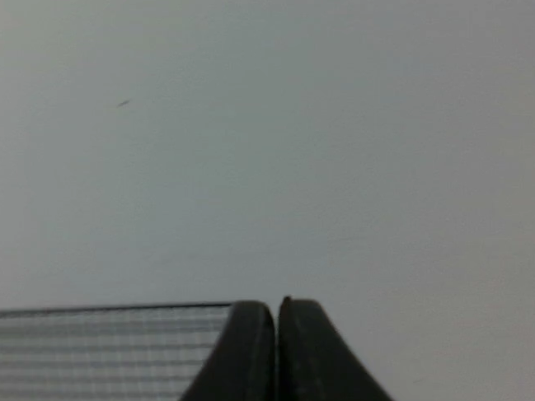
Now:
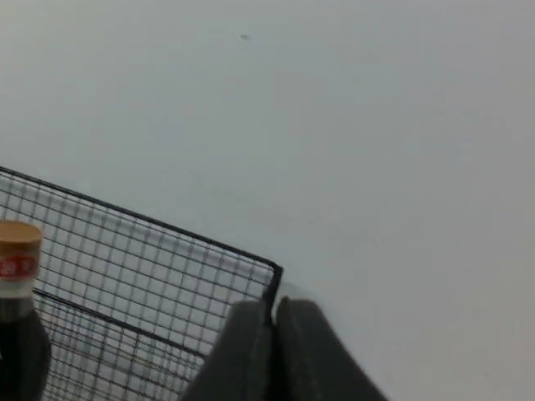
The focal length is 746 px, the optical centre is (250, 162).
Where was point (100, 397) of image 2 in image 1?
out of view
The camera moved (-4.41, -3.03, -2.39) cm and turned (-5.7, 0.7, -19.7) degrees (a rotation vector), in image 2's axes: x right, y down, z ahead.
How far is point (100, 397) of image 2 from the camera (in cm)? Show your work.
In image 1: out of view, so can't triangulate
Depth by eye ≈ 65.7 cm
